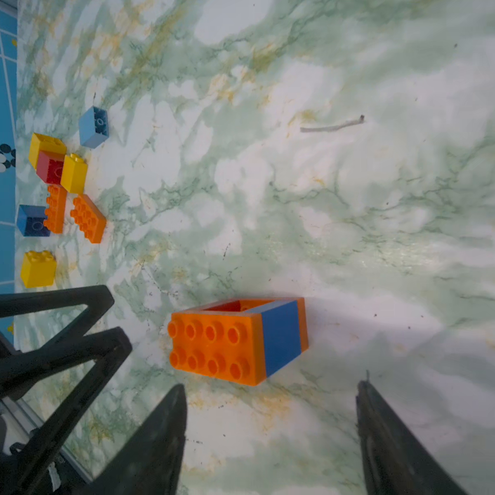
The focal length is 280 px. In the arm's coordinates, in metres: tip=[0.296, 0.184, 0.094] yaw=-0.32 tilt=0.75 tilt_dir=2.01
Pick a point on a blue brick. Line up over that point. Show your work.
Blue brick: at (281, 338)
Going straight down, the gripper lands at: (349, 341)
Error right in the image ≈ -0.029 m
Error up in the image ≈ 0.004 m
Image right, in the arm's axes = (cos(yaw), sin(yaw)) = (cos(-0.32), sin(-0.32)) = (0.949, -0.315)
Image up, in the arm's axes = (-sin(yaw), cos(yaw)) = (0.315, 0.949)
Move = error right × image right + error up × image up = -0.029 × (0.949, -0.315) + 0.004 × (0.315, 0.949) = (-0.026, 0.013) m
Target = tip + move = (0.296, 0.184) + (-0.026, 0.013) = (0.270, 0.197) m
Length of the move = √((-0.026)² + 0.013²) = 0.029 m
Lined up before the move (within 0.02 m)? 0.029 ≥ 0.02, so no
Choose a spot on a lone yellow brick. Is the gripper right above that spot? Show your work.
Lone yellow brick: at (38, 268)
Going straight down, the gripper lands at: (349, 341)
Error right in the image ≈ -0.425 m
Error up in the image ≈ 0.031 m
Image right, in the arm's axes = (cos(yaw), sin(yaw)) = (cos(-0.32), sin(-0.32)) = (0.949, -0.315)
Image up, in the arm's axes = (-sin(yaw), cos(yaw)) = (0.315, 0.949)
Move = error right × image right + error up × image up = -0.425 × (0.949, -0.315) + 0.031 × (0.315, 0.949) = (-0.394, 0.163) m
Target = tip + move = (0.296, 0.184) + (-0.394, 0.163) = (-0.098, 0.347) m
Length of the move = √((-0.394)² + 0.163²) = 0.426 m
Lined up (within 0.02 m)? 0.426 ≥ 0.02, so no
